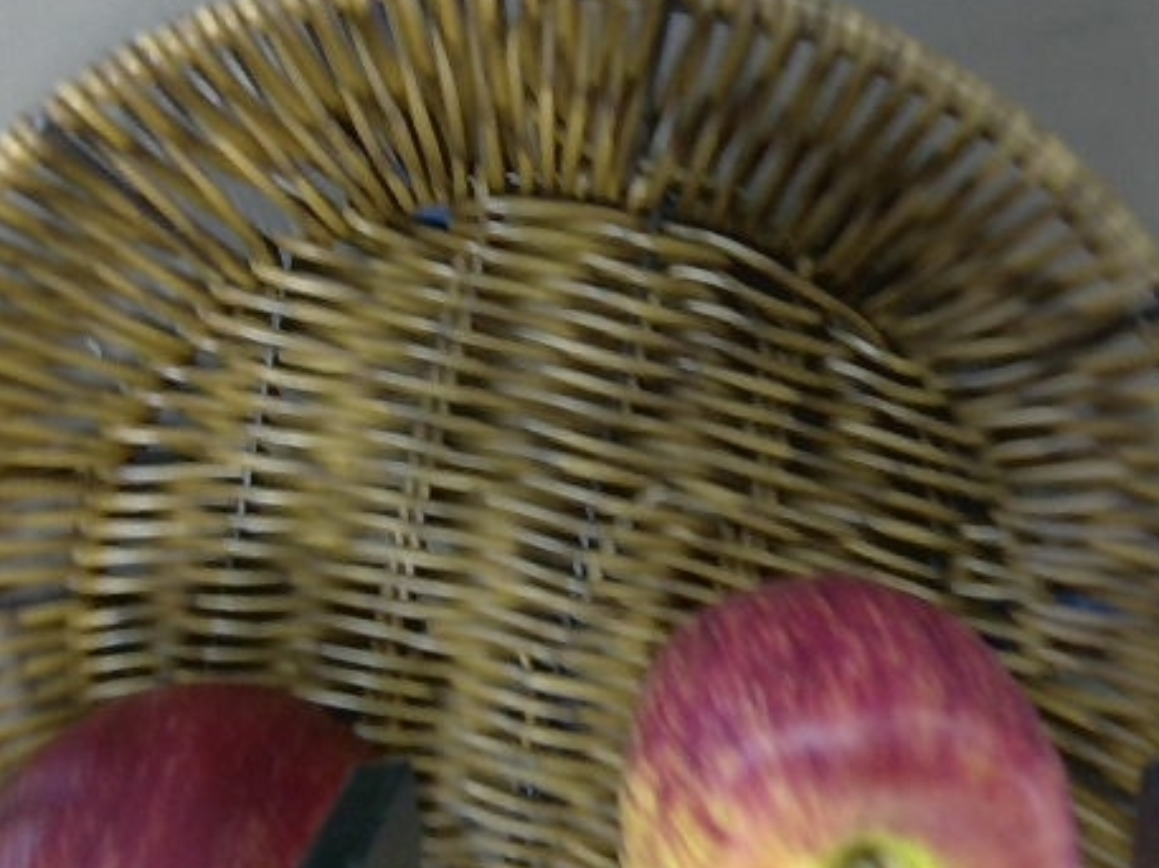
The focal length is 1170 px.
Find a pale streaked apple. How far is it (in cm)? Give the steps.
Pixel: (848, 831)
Opposite edges: (622, 799), (1071, 799)
Span in the image = 1071 - 622 = 449 px
Physical span ≈ 6.5 cm
Distance = focal length · physical span / span in the image = 1170 · 6.5 / 449 = 16.9 cm
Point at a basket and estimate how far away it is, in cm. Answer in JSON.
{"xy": [594, 31], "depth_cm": 18.0}
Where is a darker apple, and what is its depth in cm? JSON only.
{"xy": [117, 866], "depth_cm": 15.5}
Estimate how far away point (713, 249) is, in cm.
21.1
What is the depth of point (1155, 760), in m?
0.210
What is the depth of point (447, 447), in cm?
21.5
